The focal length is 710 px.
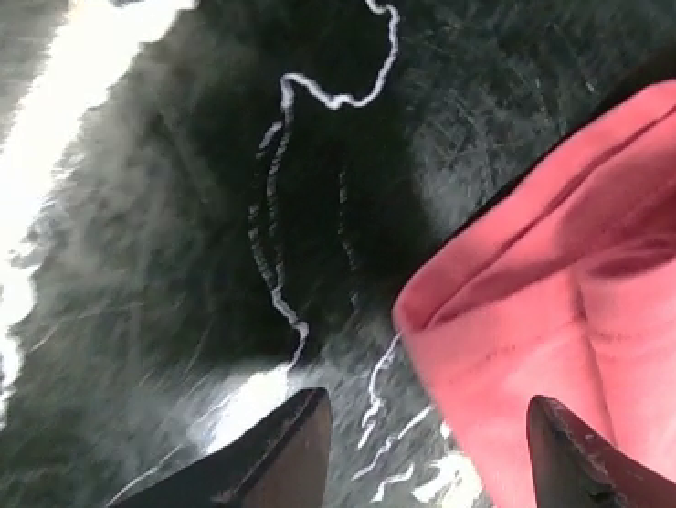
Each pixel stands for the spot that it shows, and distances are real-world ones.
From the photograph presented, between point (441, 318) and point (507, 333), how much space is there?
0.051 ft

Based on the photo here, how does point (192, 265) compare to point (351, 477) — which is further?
point (351, 477)

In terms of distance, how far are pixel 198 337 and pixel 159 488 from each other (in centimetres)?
6.4

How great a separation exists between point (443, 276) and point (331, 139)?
0.039m

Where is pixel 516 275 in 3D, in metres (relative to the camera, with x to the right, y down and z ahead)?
(0.040, 0.005, 0.157)

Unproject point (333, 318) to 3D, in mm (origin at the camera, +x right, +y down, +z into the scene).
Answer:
(-1, 15, 160)

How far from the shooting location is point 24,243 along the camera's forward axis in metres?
0.146

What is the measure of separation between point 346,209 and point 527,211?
4.0cm

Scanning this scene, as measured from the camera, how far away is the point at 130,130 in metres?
0.142

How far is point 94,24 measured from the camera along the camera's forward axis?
136 millimetres

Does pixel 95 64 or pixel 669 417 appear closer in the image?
pixel 95 64

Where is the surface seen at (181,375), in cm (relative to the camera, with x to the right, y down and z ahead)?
(-3.3, 2.7, 15.9)

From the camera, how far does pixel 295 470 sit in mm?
115

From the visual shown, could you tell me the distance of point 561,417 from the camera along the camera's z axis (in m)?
0.121

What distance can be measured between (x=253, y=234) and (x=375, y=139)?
1.25 inches

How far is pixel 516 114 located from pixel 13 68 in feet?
0.312

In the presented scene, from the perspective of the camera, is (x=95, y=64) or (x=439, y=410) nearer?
(x=95, y=64)

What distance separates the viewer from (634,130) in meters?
0.151

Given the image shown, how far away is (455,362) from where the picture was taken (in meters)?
0.161

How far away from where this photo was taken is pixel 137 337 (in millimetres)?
155

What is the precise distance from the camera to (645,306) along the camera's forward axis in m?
0.141
